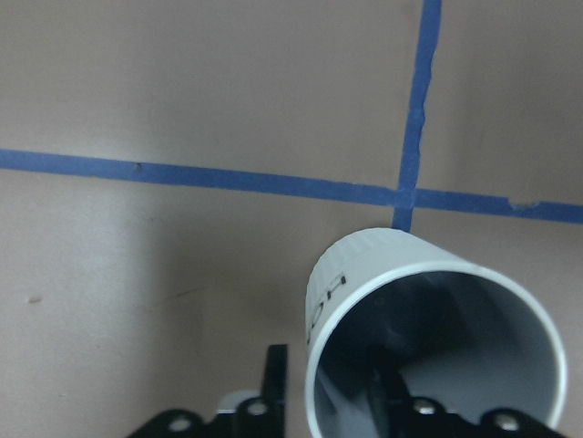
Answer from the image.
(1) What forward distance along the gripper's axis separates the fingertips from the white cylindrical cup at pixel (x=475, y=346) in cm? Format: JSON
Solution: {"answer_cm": 1.8}
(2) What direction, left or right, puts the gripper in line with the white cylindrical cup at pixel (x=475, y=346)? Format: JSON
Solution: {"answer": "right"}
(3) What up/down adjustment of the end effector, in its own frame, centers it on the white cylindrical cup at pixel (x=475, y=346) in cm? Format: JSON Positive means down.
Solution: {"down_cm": -0.3}
